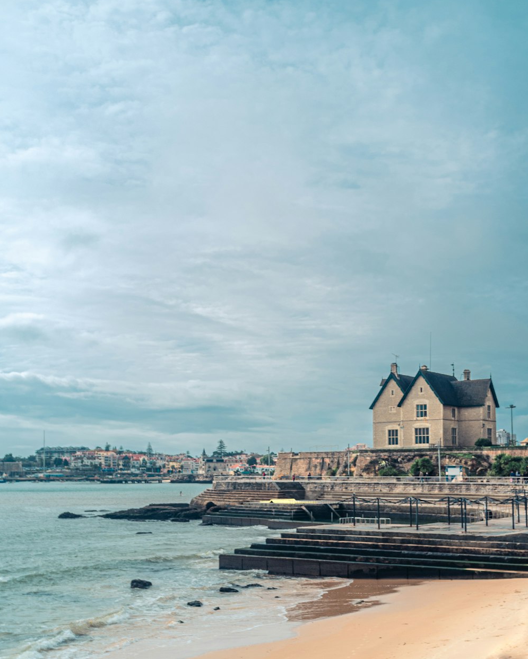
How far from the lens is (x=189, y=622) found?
22110 millimetres

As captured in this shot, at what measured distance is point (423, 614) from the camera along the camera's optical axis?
19904 mm

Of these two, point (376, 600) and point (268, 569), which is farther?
point (268, 569)

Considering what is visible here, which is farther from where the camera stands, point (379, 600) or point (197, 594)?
point (197, 594)

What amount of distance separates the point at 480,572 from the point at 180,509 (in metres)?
51.1

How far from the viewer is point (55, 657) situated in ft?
61.5

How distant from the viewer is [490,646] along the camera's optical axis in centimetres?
1477

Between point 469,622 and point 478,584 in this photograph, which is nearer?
point 469,622

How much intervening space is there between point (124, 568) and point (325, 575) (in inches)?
519

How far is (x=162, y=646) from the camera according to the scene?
18954mm

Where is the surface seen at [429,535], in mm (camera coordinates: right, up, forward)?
(6693, -8383, 27591)

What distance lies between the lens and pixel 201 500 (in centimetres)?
7106

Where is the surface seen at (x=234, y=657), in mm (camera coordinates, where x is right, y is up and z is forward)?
(-737, -8148, 16891)

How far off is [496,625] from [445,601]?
4556 millimetres

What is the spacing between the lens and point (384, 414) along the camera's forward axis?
79.7 m

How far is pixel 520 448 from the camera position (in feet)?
210

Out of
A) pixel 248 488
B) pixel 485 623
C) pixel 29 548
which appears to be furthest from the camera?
pixel 248 488

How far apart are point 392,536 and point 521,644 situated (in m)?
14.3

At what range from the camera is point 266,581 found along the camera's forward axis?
91.9ft

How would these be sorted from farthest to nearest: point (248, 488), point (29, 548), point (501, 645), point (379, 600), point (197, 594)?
point (248, 488) > point (29, 548) > point (197, 594) > point (379, 600) > point (501, 645)

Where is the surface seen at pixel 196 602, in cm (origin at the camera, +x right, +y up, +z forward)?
(-247, -997, 2480)

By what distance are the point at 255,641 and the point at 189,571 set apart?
15.5 metres

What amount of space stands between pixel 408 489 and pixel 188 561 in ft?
85.9
